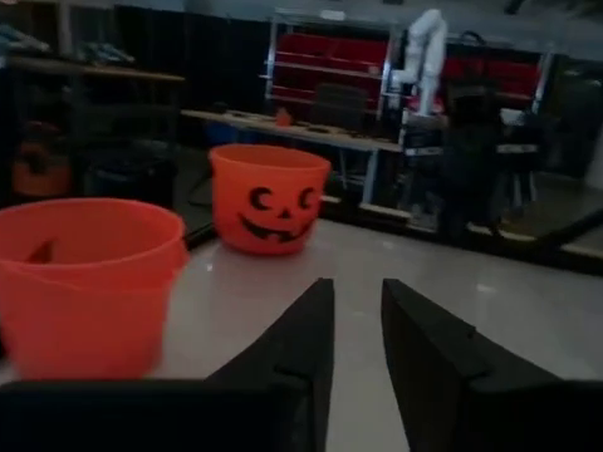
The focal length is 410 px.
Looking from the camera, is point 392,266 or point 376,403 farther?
point 392,266

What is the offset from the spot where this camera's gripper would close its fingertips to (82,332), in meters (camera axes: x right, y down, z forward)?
(-0.167, 0.053, 0.177)

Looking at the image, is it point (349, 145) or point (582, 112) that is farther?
point (582, 112)

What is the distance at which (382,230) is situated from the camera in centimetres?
75.7

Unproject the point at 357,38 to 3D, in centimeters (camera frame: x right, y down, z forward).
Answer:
(50.3, -167.8, 361.3)

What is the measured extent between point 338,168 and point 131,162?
5.185ft

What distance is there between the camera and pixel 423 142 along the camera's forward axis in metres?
0.577

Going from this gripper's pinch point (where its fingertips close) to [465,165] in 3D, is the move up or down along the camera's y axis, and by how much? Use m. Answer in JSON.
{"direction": "up", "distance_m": 0.101}

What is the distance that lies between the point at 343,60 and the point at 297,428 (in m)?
3.911

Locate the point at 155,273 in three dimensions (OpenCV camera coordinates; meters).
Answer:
(-0.104, 0.034, 0.297)

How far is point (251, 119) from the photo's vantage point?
326.9 cm

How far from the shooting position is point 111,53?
377.9cm

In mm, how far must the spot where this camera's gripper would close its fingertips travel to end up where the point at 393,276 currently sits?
476

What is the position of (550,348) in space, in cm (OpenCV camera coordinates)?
(27.9, 13.7, 43.4)

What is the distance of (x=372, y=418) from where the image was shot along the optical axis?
1.034 ft

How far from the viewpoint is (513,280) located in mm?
603

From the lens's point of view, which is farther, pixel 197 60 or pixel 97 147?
pixel 197 60

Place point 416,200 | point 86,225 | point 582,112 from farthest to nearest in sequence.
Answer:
point 582,112
point 416,200
point 86,225

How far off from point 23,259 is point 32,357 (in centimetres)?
9.5

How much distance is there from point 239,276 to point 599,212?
22.90 inches

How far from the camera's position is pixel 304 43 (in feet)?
12.227

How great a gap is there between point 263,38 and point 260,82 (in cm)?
40.3

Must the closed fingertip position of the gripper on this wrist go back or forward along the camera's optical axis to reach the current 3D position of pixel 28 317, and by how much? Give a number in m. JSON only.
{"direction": "forward", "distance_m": 0.166}

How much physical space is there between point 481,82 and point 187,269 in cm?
48.5

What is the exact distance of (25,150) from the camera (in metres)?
2.565

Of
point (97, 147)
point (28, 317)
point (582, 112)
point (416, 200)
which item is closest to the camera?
point (28, 317)

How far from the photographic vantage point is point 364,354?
0.393 metres
